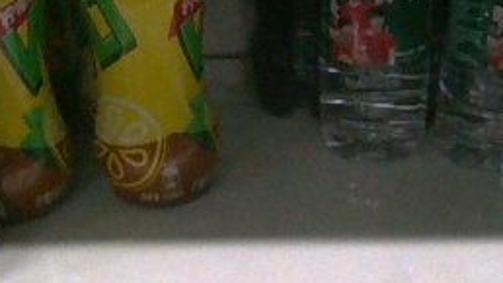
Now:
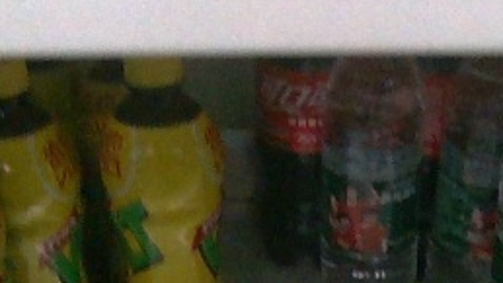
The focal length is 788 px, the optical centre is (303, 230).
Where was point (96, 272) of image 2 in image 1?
[62, 86]
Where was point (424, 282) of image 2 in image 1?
[436, 119]
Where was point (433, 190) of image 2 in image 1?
[448, 0]
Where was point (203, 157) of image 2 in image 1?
out of view
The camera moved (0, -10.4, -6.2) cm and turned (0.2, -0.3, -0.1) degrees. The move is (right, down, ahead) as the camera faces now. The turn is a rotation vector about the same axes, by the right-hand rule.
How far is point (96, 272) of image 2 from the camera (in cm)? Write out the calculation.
Match in image 1: (62, 86)
Lens distortion: small
With the camera's turn undone = (62, 86) rotated by (-0.2, 0.3, 0.1) degrees = (67, 89)
Shift in y = 89 − 272 = -183 px
Pixels from centre = 89 − 230 = -141 px
Depth = (focal length × move down − pixels from centre × move ahead) ÷ shift = (788 × (-10.4) − (-141) × (-6.2)) ÷ (-183) = (-8195.2 − 874.2) ÷ (-183) = -9069.4 ÷ (-183) = 49.6 cm
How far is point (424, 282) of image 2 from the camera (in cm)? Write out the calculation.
Match in image 1: (436, 119)
Lens distortion: small
With the camera's turn undone = (436, 119) rotated by (-0.2, 0.3, 0.1) degrees = (440, 122)
Shift in y = 122 − 282 = -160 px
Pixels from centre = 122 − 230 = -108 px
Depth = (focal length × move down − pixels from centre × move ahead) ÷ shift = (788 × (-10.4) − (-108) × (-6.2)) ÷ (-160) = (-8195.2 − 669.6) ÷ (-160) = -8864.8 ÷ (-160) = 55.4 cm
